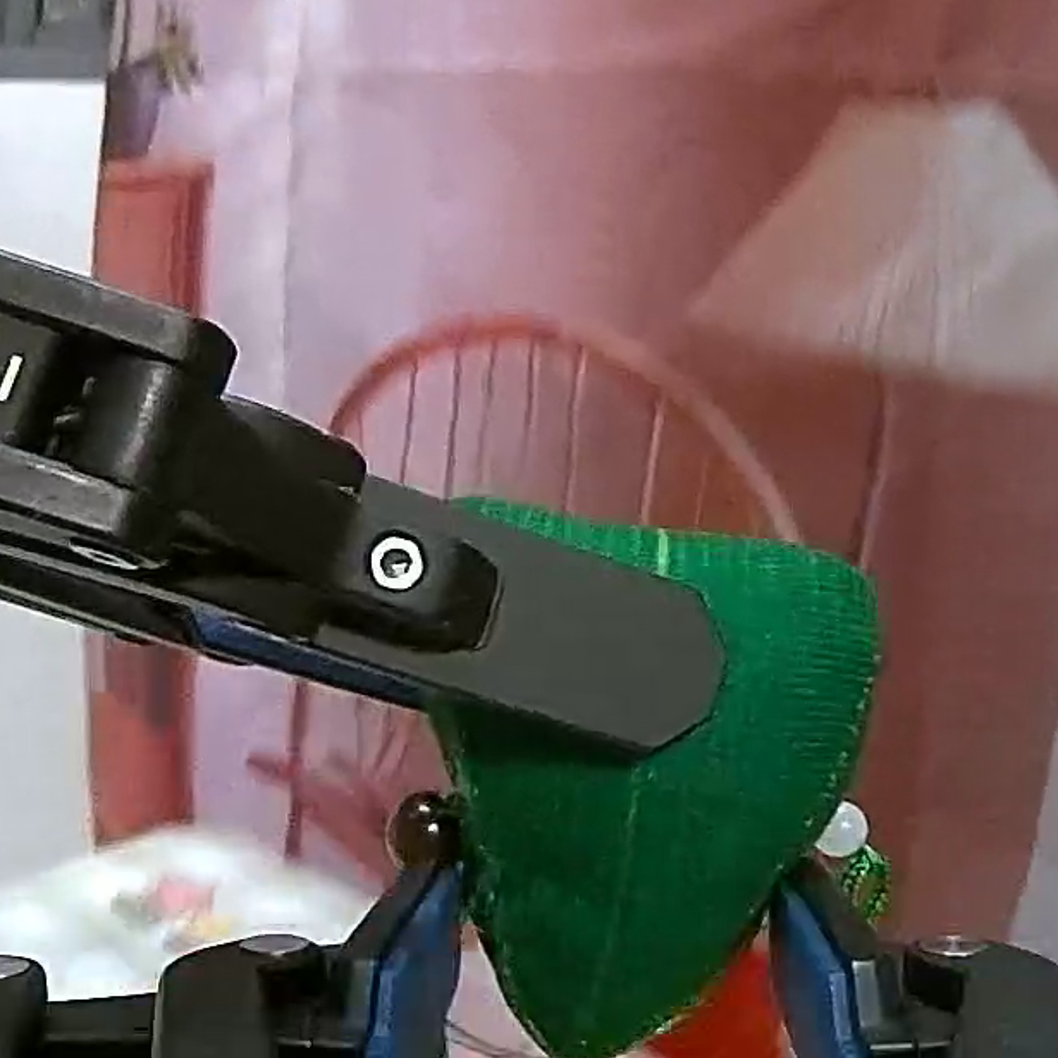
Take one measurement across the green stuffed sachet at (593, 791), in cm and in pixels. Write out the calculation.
Physical size ≈ 3.9 cm
Edges: (452, 771), (823, 825)
Apparent size = √((823 − 452)² + (825 − 771)²) = 375 px
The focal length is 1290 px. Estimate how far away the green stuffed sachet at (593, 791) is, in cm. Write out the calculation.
Depth = focal length × physical size / apparent size = 1290 × 3.9 / 375 = 13.4 cm
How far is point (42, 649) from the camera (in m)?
1.16
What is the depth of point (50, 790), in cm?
119.5
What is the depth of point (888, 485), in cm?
57.9
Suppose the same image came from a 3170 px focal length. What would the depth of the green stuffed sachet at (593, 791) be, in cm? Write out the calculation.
Depth = focal length × physical size / apparent size = 3170 × 3.9 / 375 = 33.0 cm
